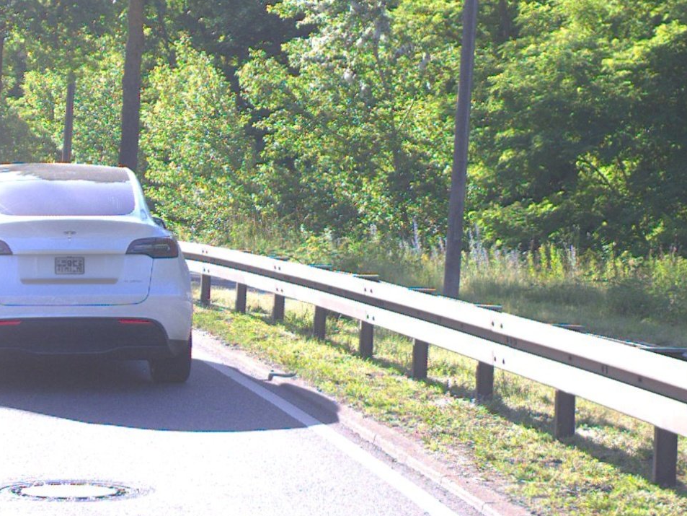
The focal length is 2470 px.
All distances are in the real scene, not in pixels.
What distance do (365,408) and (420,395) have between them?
562 millimetres

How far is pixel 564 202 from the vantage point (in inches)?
1727

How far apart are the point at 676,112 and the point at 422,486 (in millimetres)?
29684

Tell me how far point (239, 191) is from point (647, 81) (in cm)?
1428

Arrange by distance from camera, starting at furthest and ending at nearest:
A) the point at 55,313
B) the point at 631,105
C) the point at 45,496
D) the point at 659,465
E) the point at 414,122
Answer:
the point at 414,122 > the point at 631,105 > the point at 55,313 > the point at 659,465 > the point at 45,496

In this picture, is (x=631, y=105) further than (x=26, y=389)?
Yes

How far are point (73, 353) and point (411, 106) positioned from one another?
3342 cm

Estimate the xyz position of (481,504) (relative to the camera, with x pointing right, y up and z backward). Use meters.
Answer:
(0.65, -1.15, -11.70)

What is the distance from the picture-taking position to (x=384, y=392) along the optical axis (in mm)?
16500

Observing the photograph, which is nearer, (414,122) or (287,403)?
(287,403)

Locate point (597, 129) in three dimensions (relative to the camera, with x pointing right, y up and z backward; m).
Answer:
(4.26, 2.15, -41.67)

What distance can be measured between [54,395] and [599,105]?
25.5 m

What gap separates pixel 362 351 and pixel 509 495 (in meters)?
8.42

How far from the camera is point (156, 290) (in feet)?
55.5

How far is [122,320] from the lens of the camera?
55.0 feet

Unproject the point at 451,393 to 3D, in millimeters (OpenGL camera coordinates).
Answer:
(723, -898, -16560)

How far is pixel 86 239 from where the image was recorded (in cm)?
1678

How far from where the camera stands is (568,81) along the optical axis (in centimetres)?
4177

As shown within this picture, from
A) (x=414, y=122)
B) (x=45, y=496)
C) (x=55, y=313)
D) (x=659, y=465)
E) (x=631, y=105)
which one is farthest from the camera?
(x=414, y=122)

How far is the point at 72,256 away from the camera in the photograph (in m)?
16.8

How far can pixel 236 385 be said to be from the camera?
704 inches

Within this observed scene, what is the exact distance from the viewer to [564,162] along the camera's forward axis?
42912 mm

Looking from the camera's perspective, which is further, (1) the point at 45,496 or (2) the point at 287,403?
(2) the point at 287,403
